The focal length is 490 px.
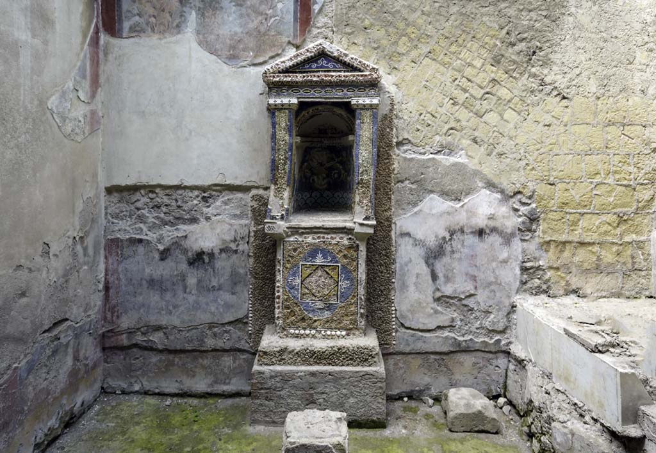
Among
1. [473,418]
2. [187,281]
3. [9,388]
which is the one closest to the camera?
[9,388]

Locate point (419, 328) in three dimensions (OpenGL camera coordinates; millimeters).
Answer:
(584, -651, -3154)

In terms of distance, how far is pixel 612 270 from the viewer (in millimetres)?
3098

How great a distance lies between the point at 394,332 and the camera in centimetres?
315

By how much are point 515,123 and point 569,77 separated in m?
0.43

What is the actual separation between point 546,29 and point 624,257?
1514 millimetres

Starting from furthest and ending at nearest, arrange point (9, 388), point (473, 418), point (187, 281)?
point (187, 281) > point (473, 418) > point (9, 388)

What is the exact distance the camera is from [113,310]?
3.22 m

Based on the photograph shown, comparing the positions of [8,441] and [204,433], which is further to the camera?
[204,433]

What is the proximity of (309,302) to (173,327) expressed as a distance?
100 centimetres

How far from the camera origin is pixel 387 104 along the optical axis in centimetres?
310

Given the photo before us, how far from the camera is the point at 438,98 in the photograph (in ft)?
10.2

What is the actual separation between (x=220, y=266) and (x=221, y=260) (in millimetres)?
39

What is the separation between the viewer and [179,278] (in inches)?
127

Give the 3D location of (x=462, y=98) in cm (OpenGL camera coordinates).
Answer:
(85, 81, -312)

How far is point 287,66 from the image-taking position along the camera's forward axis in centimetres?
279

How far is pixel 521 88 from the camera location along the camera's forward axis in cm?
311

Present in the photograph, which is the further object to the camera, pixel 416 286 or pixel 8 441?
pixel 416 286

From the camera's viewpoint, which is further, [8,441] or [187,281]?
[187,281]

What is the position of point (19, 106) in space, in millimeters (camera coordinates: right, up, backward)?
(-1471, 571, -2352)

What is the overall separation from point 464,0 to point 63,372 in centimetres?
324

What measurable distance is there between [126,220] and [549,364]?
2671mm

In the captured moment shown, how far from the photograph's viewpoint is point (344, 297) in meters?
2.83
